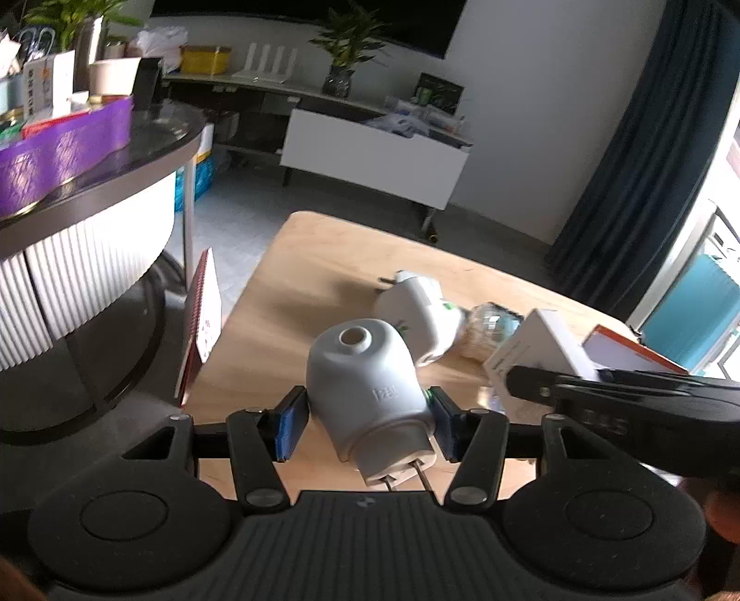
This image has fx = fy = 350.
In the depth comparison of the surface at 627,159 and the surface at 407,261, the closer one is the surface at 407,261.
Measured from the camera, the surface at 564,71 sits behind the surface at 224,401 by 0.858 metres.
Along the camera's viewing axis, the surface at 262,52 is 1.075 metres out.
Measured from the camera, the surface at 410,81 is 1.188 metres away.
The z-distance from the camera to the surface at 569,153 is 1.293 metres.
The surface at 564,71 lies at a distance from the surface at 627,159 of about 0.473 metres.
